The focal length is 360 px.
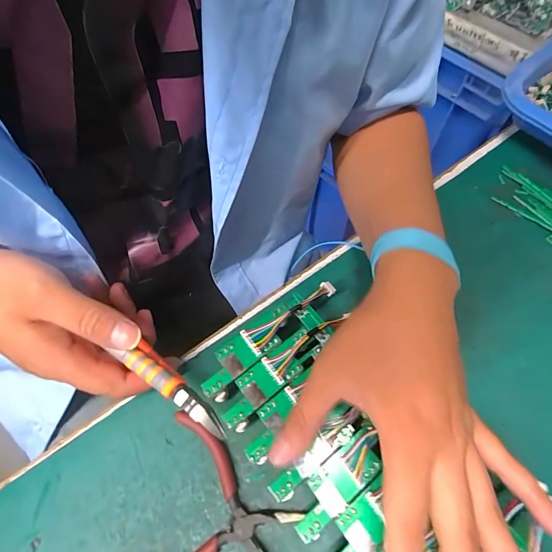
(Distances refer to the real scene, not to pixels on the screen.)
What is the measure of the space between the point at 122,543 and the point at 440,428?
0.22m

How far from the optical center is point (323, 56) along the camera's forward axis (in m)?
0.23

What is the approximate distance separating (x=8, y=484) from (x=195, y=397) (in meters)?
0.16

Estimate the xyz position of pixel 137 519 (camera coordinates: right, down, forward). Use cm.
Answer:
(-9.4, 16.6, 25.3)

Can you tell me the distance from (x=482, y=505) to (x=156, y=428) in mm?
218

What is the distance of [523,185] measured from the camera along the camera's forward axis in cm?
35.9

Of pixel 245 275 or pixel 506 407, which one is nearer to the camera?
pixel 506 407

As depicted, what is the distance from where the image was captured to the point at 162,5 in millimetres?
184

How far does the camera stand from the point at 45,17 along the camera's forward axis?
0.17m

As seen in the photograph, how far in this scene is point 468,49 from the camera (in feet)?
1.48

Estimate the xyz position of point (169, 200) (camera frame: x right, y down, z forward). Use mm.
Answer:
(-78, -56, 262)

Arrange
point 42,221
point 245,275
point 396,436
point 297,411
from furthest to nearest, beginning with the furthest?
point 245,275, point 42,221, point 297,411, point 396,436

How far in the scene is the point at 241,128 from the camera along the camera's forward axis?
22.3cm

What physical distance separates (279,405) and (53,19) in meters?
0.24

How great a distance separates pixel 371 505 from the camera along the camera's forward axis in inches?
8.41

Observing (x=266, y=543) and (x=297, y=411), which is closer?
(x=297, y=411)

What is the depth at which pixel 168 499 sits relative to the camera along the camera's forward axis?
10.15 inches

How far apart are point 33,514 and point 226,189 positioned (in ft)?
0.86

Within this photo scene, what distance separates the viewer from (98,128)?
22.0 centimetres

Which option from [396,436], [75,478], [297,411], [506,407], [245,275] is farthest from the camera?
[245,275]

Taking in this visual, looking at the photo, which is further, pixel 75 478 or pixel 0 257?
pixel 75 478

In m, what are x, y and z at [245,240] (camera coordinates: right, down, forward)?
(-0.030, -0.035, 0.349)

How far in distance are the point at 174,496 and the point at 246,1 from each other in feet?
1.01
